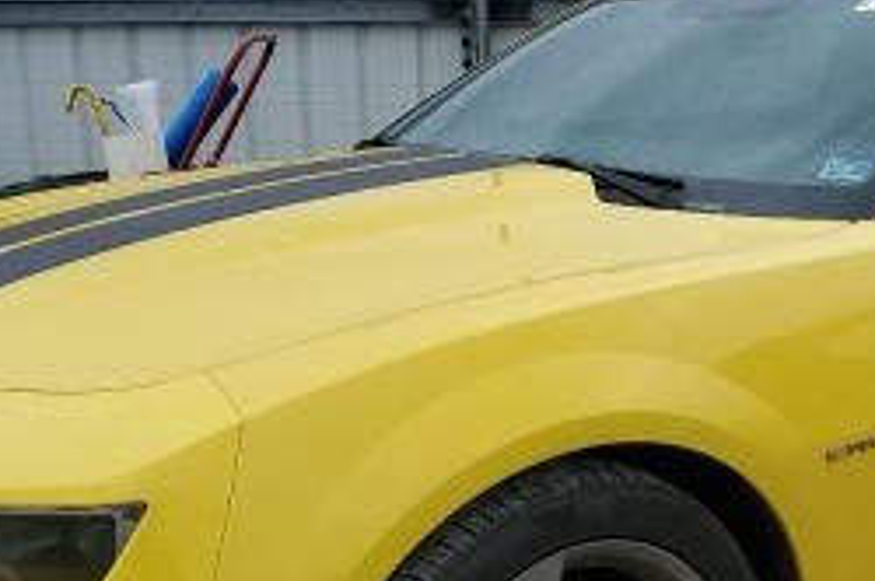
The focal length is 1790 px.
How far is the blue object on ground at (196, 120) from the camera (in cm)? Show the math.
Edges: (224, 74), (166, 162)
True span ≈ 33.6 cm
Span in pixels = √((224 − 166)² + (162 − 74)²) = 105 px
Depth = focal length × true span / span in pixels = 1790 × 33.6 / 105 = 572.8 cm
